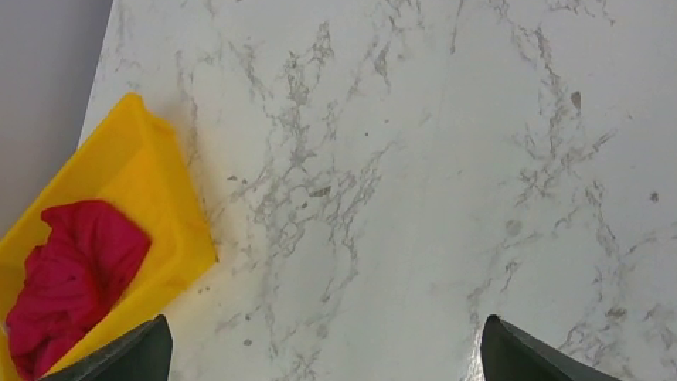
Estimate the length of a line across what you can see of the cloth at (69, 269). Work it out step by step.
Real size ≈ 23.6 cm
Edge pixels: (11, 352), (114, 208)
Size in the image = √((114 - 11)² + (352 - 208)²) = 177 px
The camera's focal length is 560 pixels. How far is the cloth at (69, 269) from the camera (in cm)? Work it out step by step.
Depth = focal length × real size / size in the image = 560 × 23.6 / 177 = 74.7 cm
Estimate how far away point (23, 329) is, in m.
0.720
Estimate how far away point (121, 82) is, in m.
0.785
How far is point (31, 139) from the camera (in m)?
0.825
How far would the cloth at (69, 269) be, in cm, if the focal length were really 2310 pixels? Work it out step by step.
Depth = focal length × real size / size in the image = 2310 × 23.6 / 177 = 308.0 cm
